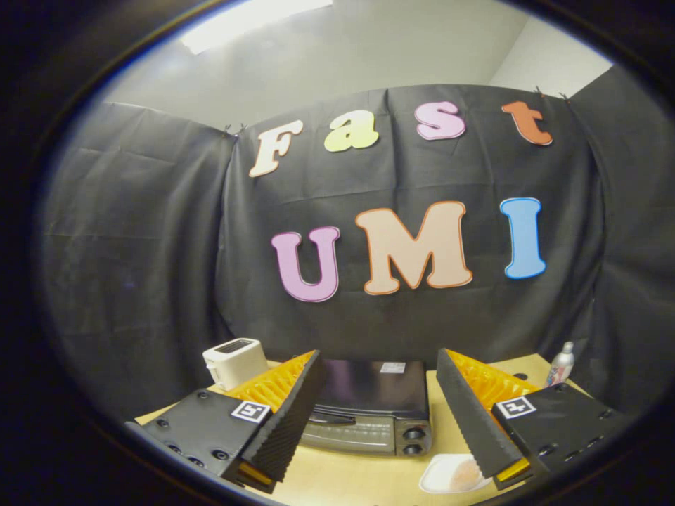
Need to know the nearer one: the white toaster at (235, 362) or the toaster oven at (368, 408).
The toaster oven
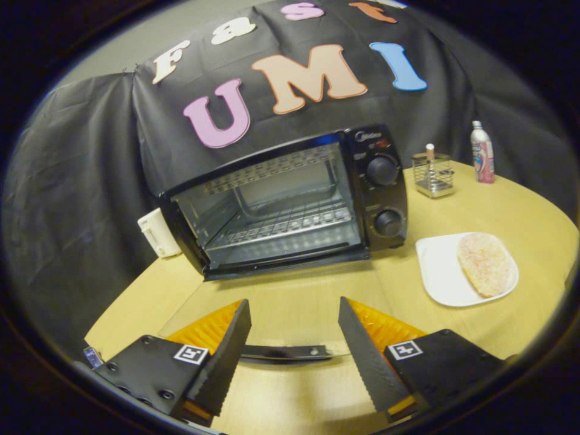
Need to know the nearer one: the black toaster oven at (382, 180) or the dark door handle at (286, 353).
The dark door handle
